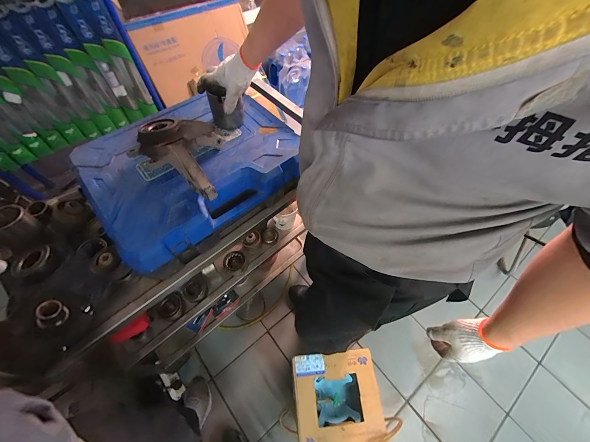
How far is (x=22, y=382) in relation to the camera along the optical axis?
1.613 ft

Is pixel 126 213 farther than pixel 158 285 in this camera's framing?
No

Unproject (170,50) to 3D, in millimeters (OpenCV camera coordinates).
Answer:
(-787, -1077, 1595)

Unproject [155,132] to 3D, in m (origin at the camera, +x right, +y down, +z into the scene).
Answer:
(-0.299, -0.190, 0.542)

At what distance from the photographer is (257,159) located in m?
0.646

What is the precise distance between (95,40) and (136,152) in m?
0.983

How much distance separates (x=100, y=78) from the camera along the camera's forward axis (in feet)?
4.093

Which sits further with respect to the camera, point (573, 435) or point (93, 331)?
point (573, 435)

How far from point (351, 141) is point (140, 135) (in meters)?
0.497

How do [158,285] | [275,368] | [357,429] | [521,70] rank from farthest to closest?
[275,368] > [357,429] > [158,285] > [521,70]

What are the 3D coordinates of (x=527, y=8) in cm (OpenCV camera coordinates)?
(8.8, -8.0, 9.5)

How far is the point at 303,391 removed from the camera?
2.493ft

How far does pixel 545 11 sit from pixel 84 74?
1.663 m

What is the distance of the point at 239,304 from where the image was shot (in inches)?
44.87

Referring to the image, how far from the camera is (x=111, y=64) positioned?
121.7 centimetres

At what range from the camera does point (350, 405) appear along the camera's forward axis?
0.794 meters

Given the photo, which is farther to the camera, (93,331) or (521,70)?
(93,331)

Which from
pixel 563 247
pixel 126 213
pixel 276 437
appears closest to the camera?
pixel 563 247

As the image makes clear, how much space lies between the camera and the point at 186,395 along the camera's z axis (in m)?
1.100

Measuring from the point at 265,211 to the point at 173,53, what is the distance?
5.051ft

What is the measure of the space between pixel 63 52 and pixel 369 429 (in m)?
1.864

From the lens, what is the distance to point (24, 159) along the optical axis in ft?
4.618

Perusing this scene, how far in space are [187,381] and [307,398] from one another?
0.670 metres
